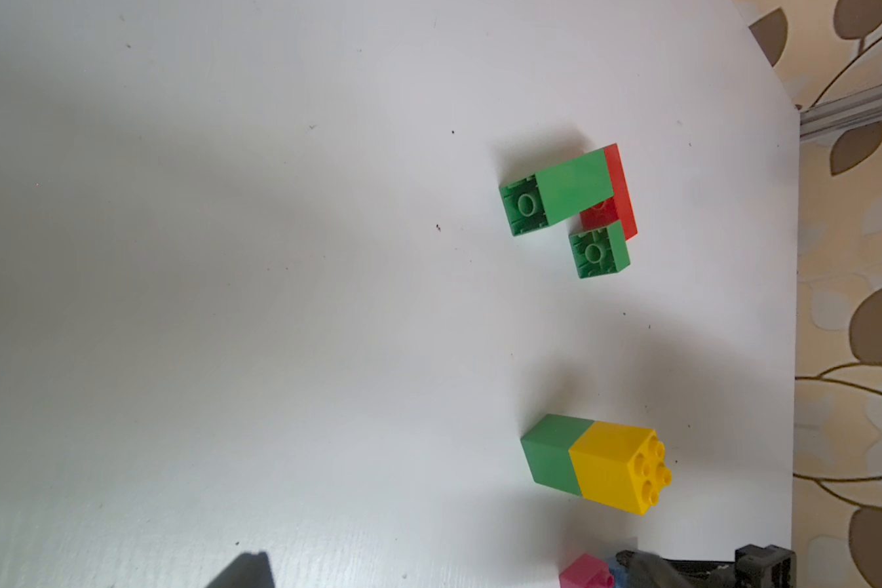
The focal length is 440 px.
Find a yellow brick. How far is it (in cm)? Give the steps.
Position in the image: (619, 455)
Endpoints: (569, 449), (670, 480)
Size in the image = √((670 - 569)² + (480 - 449)²) = 106 px
Actual size ≈ 5.6 cm
Distance from the camera = focal length · actual size / size in the image = 440 · 5.6 / 106 = 23.2 cm
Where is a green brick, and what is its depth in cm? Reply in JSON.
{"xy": [550, 439], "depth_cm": 26.9}
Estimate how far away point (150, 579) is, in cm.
16.2
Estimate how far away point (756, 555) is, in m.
0.277
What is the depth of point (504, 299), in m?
0.279
